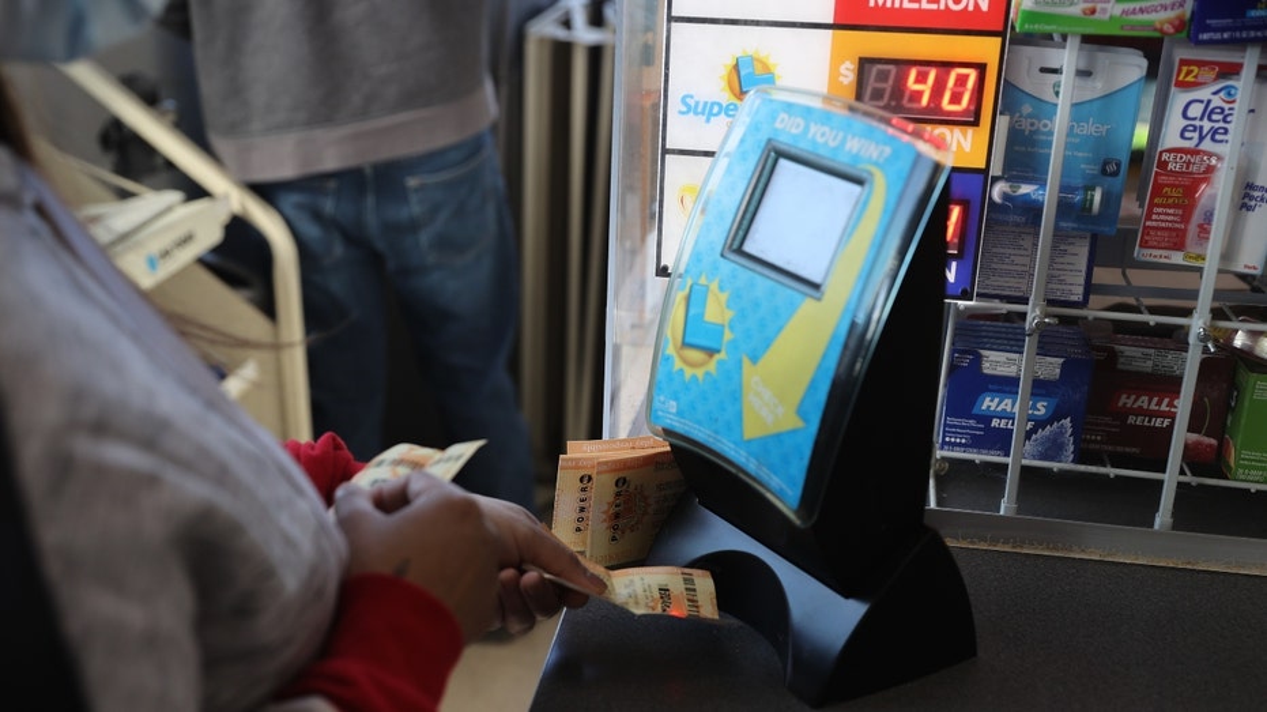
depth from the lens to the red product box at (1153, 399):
1.061 m.
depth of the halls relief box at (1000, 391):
1.071 m.
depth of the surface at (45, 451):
0.694 m.
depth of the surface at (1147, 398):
1.062 m.
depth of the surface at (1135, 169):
1.029 m.
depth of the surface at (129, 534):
0.702 m.
